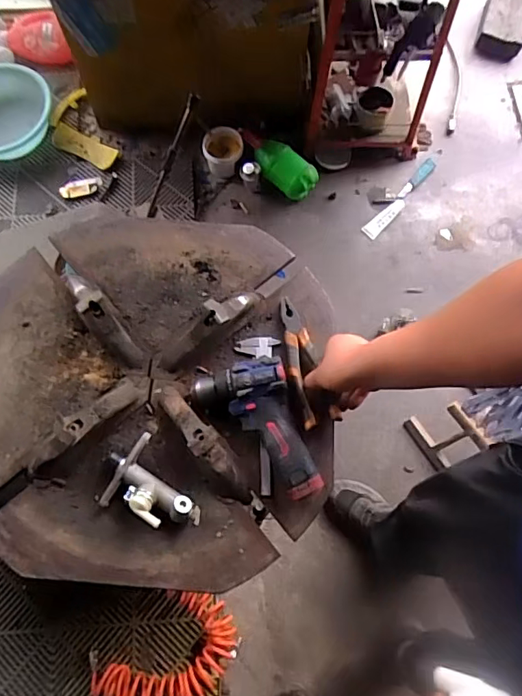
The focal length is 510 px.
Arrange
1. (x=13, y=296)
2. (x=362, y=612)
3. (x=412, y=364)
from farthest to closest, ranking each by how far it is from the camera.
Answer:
(x=362, y=612)
(x=13, y=296)
(x=412, y=364)

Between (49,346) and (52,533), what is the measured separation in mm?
265

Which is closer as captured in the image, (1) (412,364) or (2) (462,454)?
(1) (412,364)

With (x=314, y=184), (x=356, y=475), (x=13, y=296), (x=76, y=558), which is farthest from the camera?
(x=314, y=184)

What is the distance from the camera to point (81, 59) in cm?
162.1

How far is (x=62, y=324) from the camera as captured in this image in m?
0.767

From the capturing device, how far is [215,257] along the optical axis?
802 millimetres

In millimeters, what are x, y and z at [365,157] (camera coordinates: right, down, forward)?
(322, -589, 1539)

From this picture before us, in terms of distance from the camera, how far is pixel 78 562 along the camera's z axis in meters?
0.670

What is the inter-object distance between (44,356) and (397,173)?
125.0cm

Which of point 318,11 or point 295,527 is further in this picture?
point 318,11

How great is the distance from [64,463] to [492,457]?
56.3 cm

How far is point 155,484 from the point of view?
0.668 metres

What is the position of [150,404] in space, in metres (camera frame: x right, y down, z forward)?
(-0.160, 0.080, 0.729)

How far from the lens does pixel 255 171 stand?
1484mm

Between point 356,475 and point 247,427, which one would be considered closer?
point 247,427

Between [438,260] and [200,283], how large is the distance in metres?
0.915

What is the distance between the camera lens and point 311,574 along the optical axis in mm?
1220

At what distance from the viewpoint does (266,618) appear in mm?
1201

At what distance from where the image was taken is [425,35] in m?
1.243

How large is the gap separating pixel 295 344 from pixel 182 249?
0.804 ft

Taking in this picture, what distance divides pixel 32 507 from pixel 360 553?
798 mm

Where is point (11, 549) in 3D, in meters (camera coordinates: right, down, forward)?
(-0.330, 0.265, 0.674)
